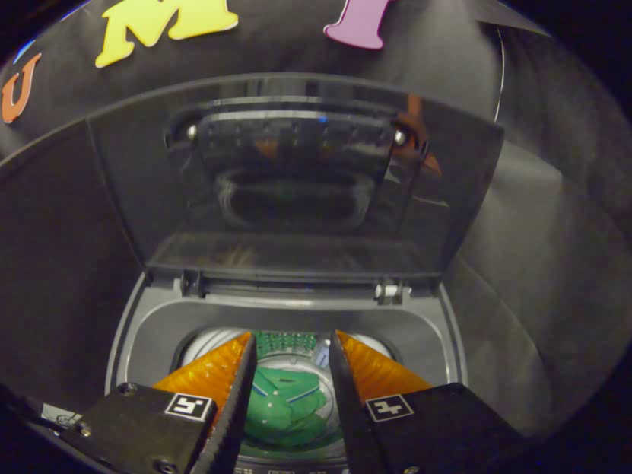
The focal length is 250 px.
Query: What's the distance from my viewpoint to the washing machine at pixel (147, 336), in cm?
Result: 21.5 cm
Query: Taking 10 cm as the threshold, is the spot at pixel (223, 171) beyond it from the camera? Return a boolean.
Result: true
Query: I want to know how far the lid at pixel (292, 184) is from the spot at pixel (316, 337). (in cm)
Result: 22.7 cm
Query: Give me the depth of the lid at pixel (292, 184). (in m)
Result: 0.196 m
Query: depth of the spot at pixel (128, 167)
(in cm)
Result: 16.6 cm
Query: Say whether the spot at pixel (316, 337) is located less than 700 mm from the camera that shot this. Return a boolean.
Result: true
